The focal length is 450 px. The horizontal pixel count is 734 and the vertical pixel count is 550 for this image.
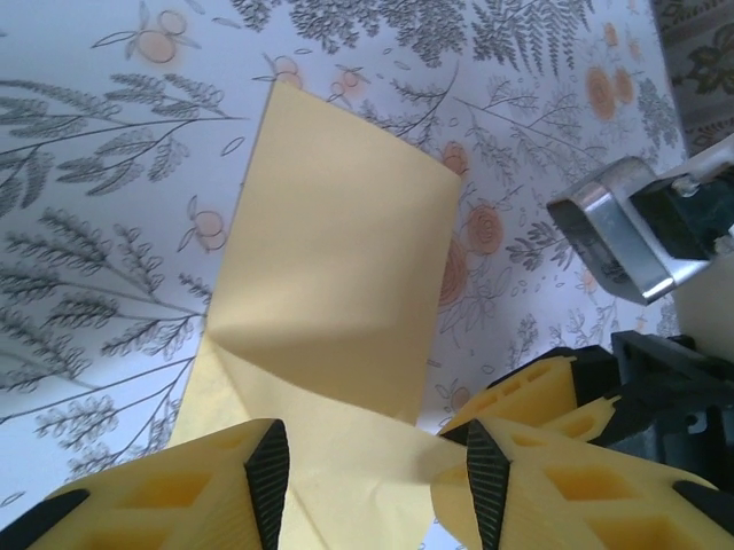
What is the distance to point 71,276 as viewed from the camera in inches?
5.04

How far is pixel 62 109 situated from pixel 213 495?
0.410ft

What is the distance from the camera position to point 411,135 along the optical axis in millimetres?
210

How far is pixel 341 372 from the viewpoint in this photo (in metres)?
0.178

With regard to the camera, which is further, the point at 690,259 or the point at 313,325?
the point at 313,325

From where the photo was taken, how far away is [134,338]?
0.448ft

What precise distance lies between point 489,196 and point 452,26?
0.299 feet

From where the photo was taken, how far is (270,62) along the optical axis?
6.70 inches

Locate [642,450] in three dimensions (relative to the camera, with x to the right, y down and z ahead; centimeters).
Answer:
(6.9, 4.5, 11.2)

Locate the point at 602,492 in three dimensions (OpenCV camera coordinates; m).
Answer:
(0.037, 0.034, 0.070)

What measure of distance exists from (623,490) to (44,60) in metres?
0.173

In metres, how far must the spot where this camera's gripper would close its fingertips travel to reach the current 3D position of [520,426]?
0.029

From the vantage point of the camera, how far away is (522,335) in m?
0.249

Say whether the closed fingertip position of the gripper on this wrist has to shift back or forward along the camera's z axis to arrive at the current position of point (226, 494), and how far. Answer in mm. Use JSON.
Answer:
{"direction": "back", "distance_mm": 32}

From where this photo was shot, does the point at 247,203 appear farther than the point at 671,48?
No

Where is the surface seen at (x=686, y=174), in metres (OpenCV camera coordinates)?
(0.086, -0.028, 0.121)

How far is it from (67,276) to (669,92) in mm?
481

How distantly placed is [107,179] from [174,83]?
0.041 metres

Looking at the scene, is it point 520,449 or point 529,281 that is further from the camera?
point 529,281

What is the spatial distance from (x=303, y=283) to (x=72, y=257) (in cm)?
7.5

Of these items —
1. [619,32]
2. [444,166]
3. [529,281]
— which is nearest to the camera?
[444,166]

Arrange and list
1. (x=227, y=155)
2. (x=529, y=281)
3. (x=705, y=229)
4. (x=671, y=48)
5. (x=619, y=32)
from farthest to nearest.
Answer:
(x=671, y=48), (x=619, y=32), (x=529, y=281), (x=227, y=155), (x=705, y=229)

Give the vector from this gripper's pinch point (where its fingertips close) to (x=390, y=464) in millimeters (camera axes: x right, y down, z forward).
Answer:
(6, 39, 79)

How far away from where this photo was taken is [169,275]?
0.471 feet

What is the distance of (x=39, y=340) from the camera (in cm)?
12.3

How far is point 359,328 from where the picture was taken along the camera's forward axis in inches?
7.29

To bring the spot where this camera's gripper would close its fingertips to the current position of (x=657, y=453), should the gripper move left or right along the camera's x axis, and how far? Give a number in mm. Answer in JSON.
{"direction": "right", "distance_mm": 73}
